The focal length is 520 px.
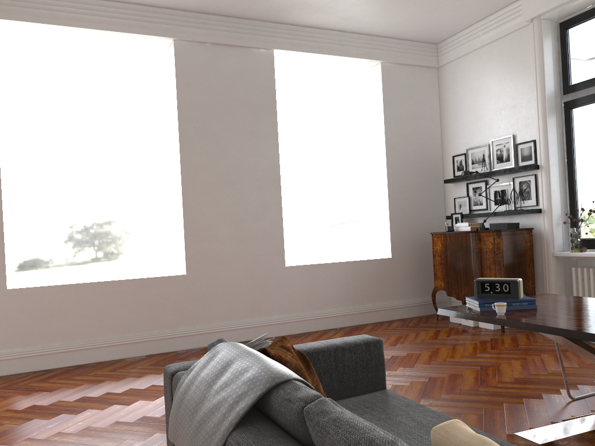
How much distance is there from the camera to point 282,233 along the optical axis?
6.60 meters

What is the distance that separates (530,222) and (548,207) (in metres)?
0.33

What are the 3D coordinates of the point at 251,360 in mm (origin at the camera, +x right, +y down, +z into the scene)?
(-180, 494, 2008)

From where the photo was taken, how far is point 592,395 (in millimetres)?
3716

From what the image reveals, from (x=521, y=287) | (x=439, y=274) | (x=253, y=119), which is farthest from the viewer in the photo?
(x=439, y=274)

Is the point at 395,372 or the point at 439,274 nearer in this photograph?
the point at 395,372

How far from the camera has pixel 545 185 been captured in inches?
239

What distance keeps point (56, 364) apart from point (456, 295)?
4.76 m

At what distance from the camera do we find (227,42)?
6.31 m

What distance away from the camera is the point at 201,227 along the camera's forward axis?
616cm

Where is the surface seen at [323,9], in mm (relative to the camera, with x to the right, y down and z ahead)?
(315, -2736, 6270)

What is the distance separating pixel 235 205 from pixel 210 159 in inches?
25.1

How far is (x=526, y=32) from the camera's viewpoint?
20.5 feet

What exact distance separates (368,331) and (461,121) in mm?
3275

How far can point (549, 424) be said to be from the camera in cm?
324

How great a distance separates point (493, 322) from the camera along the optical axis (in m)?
2.89

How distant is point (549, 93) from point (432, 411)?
4933 millimetres

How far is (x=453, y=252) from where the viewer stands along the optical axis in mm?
6588

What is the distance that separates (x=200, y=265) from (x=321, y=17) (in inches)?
136

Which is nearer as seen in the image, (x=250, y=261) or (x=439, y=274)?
(x=250, y=261)

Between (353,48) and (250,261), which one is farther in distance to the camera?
(353,48)

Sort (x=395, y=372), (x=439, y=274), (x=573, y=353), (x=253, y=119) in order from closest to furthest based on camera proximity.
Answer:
(x=395, y=372)
(x=573, y=353)
(x=253, y=119)
(x=439, y=274)

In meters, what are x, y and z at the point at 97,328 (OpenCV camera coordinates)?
(-2.20, 1.03, 5.65)
